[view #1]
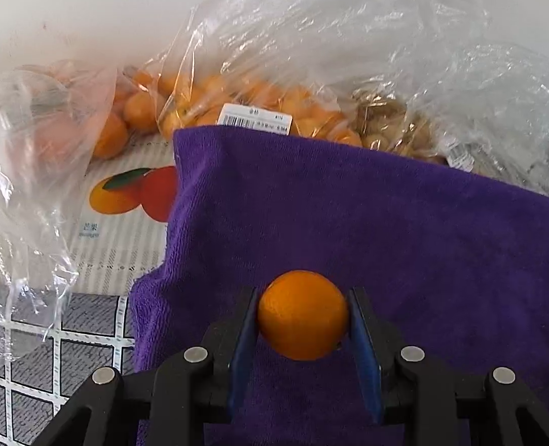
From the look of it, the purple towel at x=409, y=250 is 19.9 cm from the camera.
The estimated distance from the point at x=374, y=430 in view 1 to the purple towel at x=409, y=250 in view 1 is 12.1 cm.
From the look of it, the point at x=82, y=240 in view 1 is 18.7 cm from the camera.
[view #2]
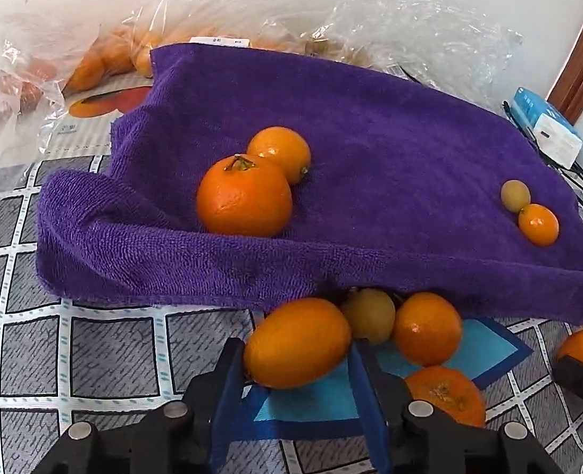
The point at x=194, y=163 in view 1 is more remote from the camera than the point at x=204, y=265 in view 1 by 3.4 cm.
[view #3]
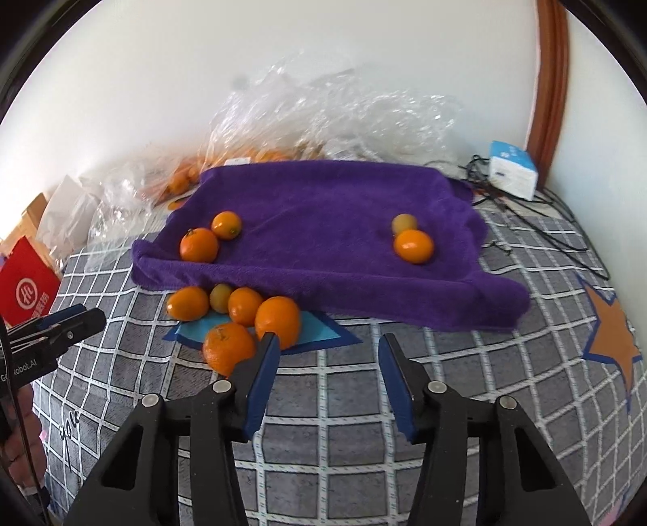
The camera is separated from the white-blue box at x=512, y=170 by 29.7 cm.
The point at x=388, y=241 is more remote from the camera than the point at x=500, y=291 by 8.6 cm.
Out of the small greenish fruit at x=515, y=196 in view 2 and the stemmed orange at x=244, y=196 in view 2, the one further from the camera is the small greenish fruit.
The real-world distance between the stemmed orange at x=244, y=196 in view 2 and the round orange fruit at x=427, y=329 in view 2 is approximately 9.1 cm.
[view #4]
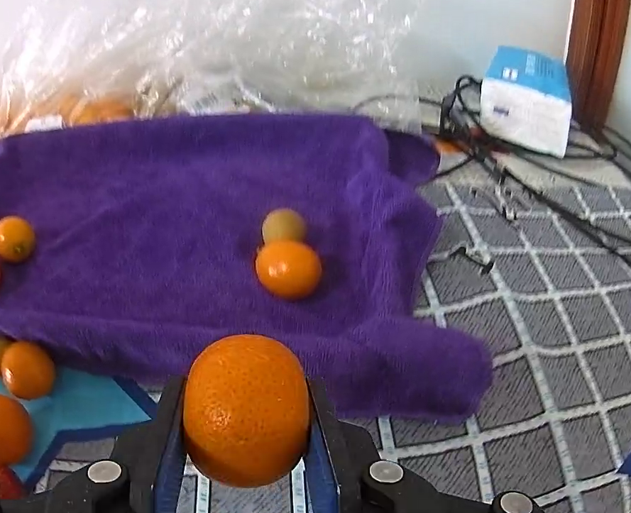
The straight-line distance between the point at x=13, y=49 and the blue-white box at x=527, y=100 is 50.8 cm.
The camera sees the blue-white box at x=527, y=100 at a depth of 34.4 cm.
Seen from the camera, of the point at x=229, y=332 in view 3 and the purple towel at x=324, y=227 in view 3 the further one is the purple towel at x=324, y=227 in view 3.
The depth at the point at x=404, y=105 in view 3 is 30.2 cm.
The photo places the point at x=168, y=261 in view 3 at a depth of 20.6 cm.
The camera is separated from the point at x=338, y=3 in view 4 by 32.6 cm.
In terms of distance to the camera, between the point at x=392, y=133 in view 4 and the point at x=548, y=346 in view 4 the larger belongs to the point at x=392, y=133 in view 4.
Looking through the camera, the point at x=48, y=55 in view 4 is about 35.8 cm away.
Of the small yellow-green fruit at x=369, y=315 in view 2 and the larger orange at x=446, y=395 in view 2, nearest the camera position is the larger orange.
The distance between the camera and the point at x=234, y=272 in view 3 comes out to 19.4 cm.
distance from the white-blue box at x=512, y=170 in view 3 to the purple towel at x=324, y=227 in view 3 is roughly 32.8 cm
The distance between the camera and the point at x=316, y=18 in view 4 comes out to 35.5 cm.
